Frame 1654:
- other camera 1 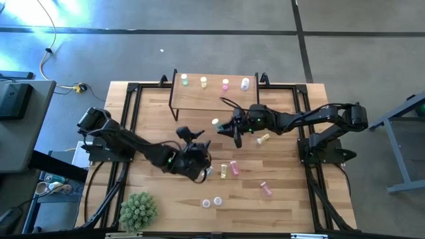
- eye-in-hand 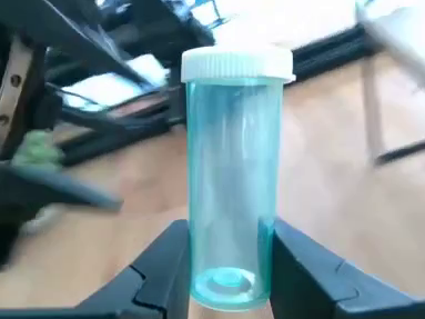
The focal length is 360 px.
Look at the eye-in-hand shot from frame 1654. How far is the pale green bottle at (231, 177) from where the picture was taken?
8.9 centimeters.

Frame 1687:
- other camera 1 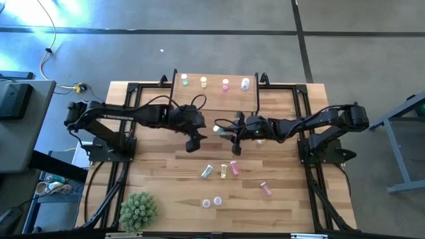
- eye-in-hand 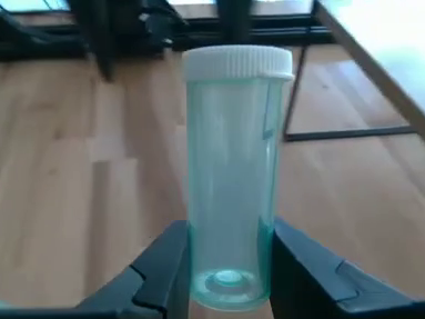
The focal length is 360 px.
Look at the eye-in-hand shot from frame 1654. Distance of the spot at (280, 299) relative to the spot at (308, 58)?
53.3 centimeters.

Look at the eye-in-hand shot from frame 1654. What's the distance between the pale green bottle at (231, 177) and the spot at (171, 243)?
2.2 centimeters.

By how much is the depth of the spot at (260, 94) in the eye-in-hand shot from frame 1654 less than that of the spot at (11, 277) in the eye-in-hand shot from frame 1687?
17.6 centimeters.

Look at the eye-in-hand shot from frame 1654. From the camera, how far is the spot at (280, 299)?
8.3 centimeters.

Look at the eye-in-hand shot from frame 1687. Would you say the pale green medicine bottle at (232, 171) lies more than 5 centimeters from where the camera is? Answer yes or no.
Yes.

